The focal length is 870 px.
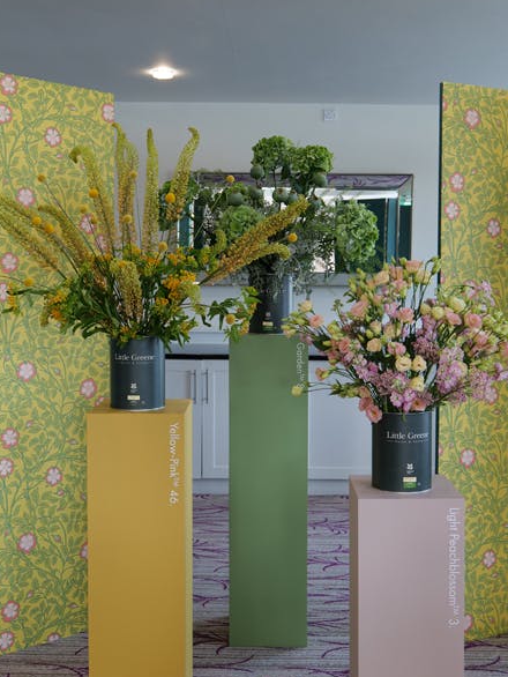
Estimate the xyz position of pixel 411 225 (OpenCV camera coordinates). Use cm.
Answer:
(113, -80, 622)

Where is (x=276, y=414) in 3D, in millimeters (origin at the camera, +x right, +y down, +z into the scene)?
(85, 286, 3296)

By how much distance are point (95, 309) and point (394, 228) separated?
3.98 meters

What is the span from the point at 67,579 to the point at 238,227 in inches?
61.0

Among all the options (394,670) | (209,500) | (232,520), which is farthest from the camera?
(209,500)

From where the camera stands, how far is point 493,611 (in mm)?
3444

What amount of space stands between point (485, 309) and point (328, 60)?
2.96 m

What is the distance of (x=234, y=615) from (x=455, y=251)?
163cm

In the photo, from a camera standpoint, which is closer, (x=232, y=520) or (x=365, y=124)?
(x=232, y=520)

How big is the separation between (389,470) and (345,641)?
1.27m

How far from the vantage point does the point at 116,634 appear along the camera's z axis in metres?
2.67

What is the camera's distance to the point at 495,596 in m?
3.44

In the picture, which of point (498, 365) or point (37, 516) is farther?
point (37, 516)

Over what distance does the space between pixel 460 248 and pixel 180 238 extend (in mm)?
2699

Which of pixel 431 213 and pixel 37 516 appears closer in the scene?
pixel 37 516

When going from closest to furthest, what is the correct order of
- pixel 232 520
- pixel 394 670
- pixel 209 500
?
pixel 394 670
pixel 232 520
pixel 209 500

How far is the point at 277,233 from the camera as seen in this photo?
3.29 meters

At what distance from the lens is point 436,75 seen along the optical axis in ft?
17.6

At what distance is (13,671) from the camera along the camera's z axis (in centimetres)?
312

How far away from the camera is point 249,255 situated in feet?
8.89

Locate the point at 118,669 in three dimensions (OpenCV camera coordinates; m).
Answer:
(-0.42, 1.02, 2.67)

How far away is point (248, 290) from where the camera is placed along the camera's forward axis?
285cm

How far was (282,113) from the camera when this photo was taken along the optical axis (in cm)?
629
